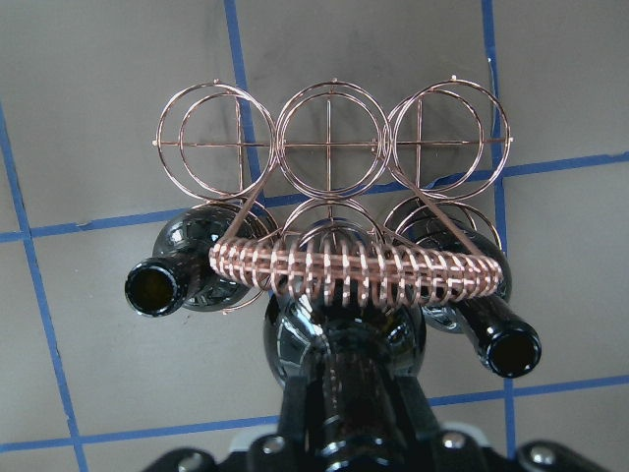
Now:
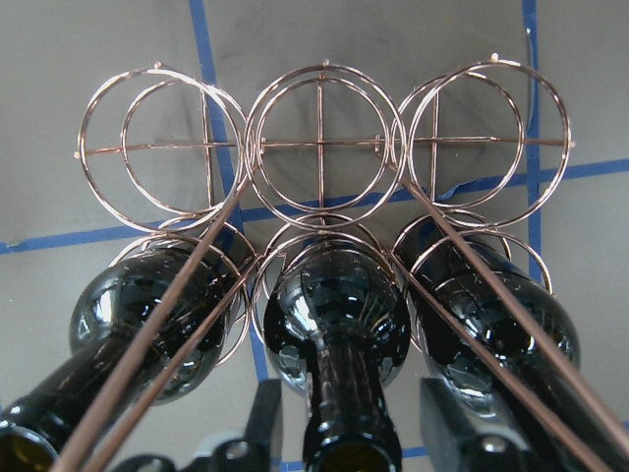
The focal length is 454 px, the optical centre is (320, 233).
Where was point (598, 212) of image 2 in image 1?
[550, 202]
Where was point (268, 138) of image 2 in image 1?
[288, 140]
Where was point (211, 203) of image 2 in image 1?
[243, 188]
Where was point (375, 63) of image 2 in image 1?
[372, 83]
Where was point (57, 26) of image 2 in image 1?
[128, 54]
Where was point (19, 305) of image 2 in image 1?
[82, 275]
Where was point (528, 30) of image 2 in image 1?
[489, 60]
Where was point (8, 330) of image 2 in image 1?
[72, 296]
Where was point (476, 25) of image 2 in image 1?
[449, 55]
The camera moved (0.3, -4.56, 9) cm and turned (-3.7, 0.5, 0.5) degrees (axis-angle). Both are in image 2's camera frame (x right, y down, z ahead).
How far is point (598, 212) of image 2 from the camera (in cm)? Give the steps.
In image 1: (550, 202)
Lens distortion: small
With the camera's turn undone = (550, 202) rotated by (3.7, -0.5, -0.5) degrees = (546, 171)
Parallax in x = 546 - 598 = -52 px
Pixels from centre = 546 - 320 = 226 px
Depth = (focal length * move right - pixels from centre * move ahead) / parallax = (454 * 0.3 - 226 * 9) / (-52) = (136.2 - 2034) / (-52) = -1897.8 / (-52) = 36.5 cm
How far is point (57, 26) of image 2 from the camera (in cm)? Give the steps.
In image 1: (128, 54)
Lens distortion: small
With the camera's turn undone = (128, 54) rotated by (3.7, -0.5, -0.5) degrees = (116, 20)
Parallax in x = 116 - 57 = 59 px
Pixels from centre = 116 - 320 = -204 px
Depth = (focal length * move right - pixels from centre * move ahead) / parallax = (454 * 0.3 - (-204) * 9) / 59 = (136.2 - (-1836)) / 59 = 1972.2 / 59 = 33.4 cm
